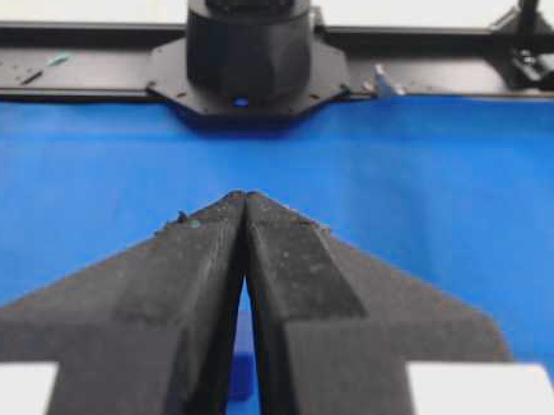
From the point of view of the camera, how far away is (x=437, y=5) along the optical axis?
268.0 centimetres

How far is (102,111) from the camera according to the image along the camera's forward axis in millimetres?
784

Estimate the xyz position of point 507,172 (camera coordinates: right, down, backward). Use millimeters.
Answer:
(204, -31, -730)

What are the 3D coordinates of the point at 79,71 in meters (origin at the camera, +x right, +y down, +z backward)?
(-0.215, -0.148, -0.872)

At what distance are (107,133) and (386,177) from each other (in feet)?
0.858

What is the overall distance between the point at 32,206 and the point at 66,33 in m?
0.338

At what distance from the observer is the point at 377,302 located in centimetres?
9.8

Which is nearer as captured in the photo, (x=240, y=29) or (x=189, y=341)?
(x=189, y=341)

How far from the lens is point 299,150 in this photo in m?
0.744

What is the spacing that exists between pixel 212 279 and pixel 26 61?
84.0cm

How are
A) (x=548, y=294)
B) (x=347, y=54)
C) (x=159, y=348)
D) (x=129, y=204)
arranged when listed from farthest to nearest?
1. (x=347, y=54)
2. (x=129, y=204)
3. (x=548, y=294)
4. (x=159, y=348)

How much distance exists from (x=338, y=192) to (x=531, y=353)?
0.705 feet

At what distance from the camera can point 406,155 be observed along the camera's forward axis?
29.27 inches

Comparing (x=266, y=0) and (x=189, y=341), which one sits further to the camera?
(x=266, y=0)

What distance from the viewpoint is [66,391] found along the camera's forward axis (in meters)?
0.075

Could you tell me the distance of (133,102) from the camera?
31.33 inches

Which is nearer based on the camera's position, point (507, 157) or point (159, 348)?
point (159, 348)

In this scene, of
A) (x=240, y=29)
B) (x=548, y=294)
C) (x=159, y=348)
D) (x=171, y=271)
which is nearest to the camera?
(x=159, y=348)

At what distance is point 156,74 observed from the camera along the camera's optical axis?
80.6cm

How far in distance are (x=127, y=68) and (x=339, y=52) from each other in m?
0.232

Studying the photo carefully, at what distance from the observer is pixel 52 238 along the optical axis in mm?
629

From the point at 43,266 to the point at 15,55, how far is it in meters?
0.390

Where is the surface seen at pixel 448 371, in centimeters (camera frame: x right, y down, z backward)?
(1.6, 1.5, -7.8)
